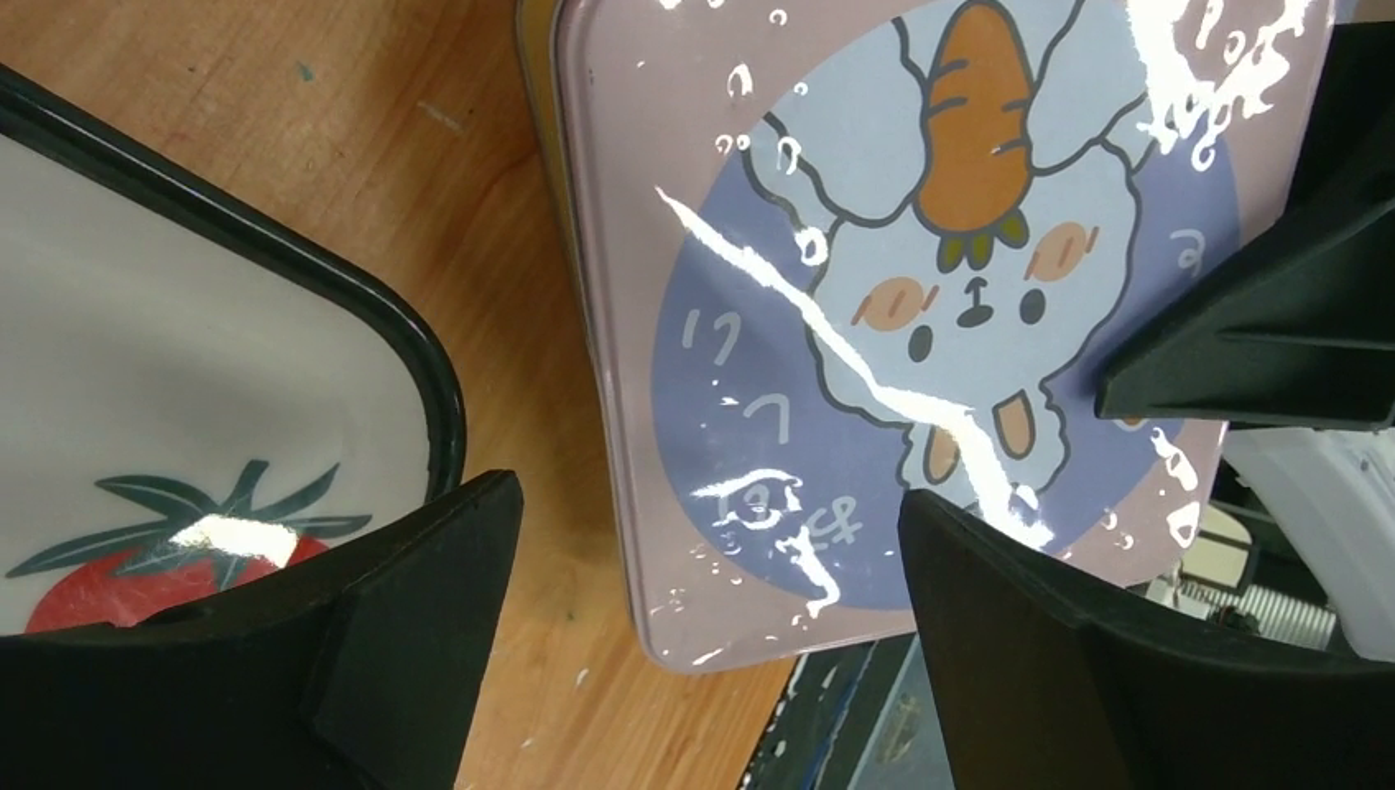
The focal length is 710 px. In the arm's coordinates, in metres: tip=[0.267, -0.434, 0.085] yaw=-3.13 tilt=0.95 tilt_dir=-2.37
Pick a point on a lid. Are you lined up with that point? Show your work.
Lid: at (908, 190)
Going straight down, the gripper lands at: (667, 474)
Offset right in the image ≈ 0.045 m
Offset up in the image ≈ 0.061 m
Image right, in the arm's axes = (cos(yaw), sin(yaw)) = (cos(-3.13), sin(-3.13)) = (-1.000, -0.012)
Image up, in the arm's axes = (-sin(yaw), cos(yaw)) = (0.012, -1.000)
Move = offset right · image right + offset up · image up = 0.045 · (-1.000, -0.012) + 0.061 · (0.012, -1.000) = (-0.044, -0.062) m
Target = tip + move = (0.267, -0.434) + (-0.044, -0.062) = (0.223, -0.496) m
Length of the move = √((-0.044)² + (-0.062)²) = 0.076 m
Lined up (within 0.02 m)? 0.076 ≥ 0.02, so no
